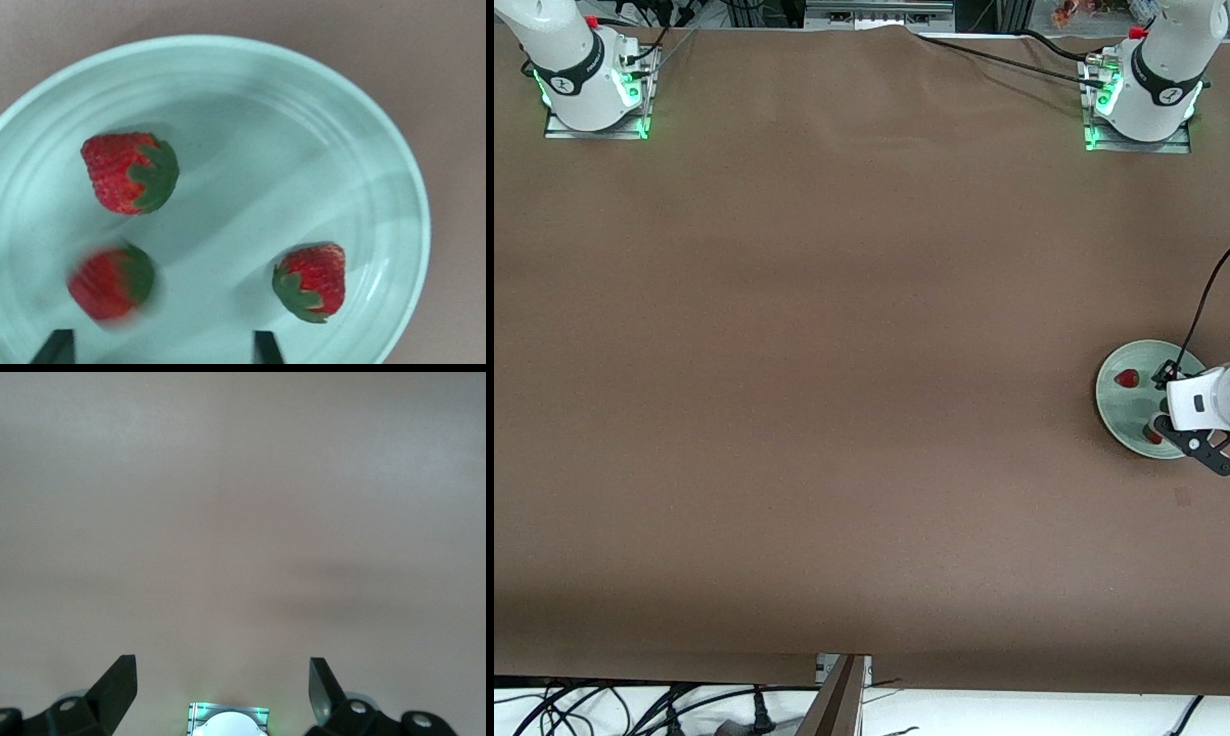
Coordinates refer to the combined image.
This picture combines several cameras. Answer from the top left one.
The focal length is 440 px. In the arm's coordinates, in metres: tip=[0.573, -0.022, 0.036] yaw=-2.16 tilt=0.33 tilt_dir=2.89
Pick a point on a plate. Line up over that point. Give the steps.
Plate: at (368, 145)
Spot straight below the gripper: (158, 292)
Gap right in the image: about 0.085 m
Gap up in the image: about 0.067 m
Image right, in the arm's axes = (cos(yaw), sin(yaw)) = (cos(-2.16), sin(-2.16)) = (-0.556, -0.831)
Image up, in the arm's axes = (-sin(yaw), cos(yaw)) = (0.831, -0.556)
Move = gap right * image right + gap up * image up = 0.085 * (-0.556, -0.831) + 0.067 * (0.831, -0.556) = (0.008, -0.108) m
New position = tip + move = (0.573, -0.022) + (0.008, -0.108) = (0.581, -0.130) m
Distance to move = sqrt(0.008^2 + (-0.108)^2) = 0.108 m
Lined up before moving (within 0.02 m)? 0.108 >= 0.02, so no
